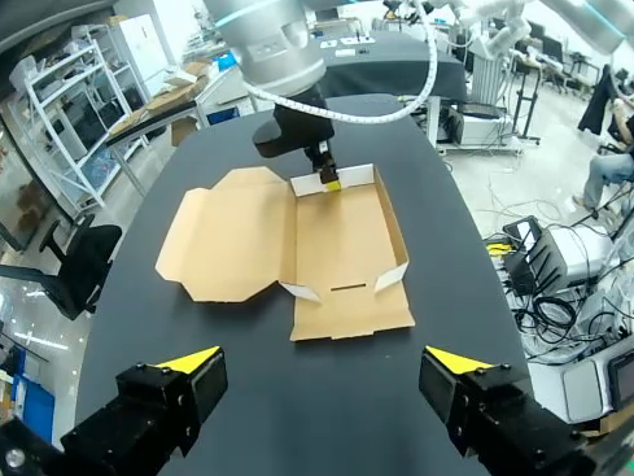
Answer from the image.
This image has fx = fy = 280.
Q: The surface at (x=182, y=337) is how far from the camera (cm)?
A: 33.9
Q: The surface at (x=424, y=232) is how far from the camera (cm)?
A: 38.0
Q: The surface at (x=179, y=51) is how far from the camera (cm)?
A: 316.1
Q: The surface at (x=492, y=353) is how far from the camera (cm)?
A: 24.9
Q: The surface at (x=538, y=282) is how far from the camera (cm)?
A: 87.6
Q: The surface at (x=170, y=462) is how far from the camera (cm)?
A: 22.0
